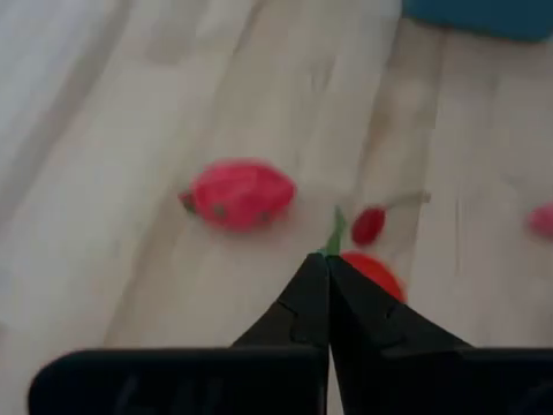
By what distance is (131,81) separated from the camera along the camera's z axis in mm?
342

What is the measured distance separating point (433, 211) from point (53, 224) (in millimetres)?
285

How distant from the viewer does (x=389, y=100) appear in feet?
1.026

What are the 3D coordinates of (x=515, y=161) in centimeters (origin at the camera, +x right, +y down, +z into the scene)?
(18.6, -3.5, 28.1)

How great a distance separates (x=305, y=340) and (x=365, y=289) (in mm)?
26

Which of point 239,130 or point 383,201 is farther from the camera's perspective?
point 239,130

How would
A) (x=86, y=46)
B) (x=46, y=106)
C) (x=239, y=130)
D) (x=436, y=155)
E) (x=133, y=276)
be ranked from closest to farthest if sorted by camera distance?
(x=133, y=276), (x=436, y=155), (x=239, y=130), (x=46, y=106), (x=86, y=46)

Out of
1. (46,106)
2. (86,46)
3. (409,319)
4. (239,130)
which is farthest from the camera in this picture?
(86,46)

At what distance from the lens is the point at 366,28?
0.350 meters

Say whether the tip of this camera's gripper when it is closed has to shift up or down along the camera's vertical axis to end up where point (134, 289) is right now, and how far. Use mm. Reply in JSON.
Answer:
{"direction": "down", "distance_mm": 37}

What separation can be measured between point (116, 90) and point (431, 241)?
0.965ft

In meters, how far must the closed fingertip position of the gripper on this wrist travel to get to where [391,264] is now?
0.161

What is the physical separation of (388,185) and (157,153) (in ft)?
0.609

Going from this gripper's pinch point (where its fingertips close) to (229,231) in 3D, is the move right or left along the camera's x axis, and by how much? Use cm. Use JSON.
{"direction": "left", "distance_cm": 4.8}

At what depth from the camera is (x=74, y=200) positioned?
29.5 centimetres

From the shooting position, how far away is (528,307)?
23.6 cm

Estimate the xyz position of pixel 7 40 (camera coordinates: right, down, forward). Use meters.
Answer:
(-0.265, -0.164, 0.376)

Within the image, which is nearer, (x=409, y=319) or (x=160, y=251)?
(x=409, y=319)

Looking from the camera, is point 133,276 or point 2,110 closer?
point 133,276

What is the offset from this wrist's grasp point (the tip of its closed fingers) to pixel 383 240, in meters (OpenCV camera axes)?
(0.062, 0.003, 0.153)

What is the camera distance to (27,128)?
328 mm

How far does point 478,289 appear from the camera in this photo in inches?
9.55

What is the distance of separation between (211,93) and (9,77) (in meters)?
0.195

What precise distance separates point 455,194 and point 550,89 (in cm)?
14.0

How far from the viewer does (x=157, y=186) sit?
29.4 centimetres

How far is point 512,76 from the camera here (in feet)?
1.038

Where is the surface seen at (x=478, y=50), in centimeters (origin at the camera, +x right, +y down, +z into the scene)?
(18.4, -14.3, 33.1)
